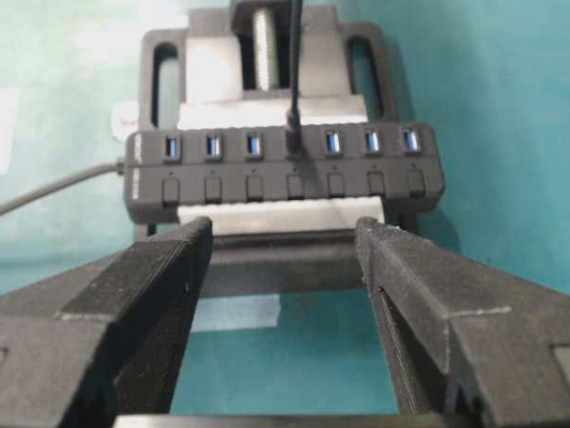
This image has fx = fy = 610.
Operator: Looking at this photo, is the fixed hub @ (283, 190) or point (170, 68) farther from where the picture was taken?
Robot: point (170, 68)
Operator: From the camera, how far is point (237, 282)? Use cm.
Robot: around 31.8 centimeters
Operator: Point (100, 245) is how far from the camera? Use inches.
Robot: around 13.8 inches
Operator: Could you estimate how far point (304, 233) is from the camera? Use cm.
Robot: around 29.8 centimeters
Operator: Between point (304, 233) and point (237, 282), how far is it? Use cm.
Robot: around 4.8 centimeters
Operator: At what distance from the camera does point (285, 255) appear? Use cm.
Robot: around 30.0 centimeters
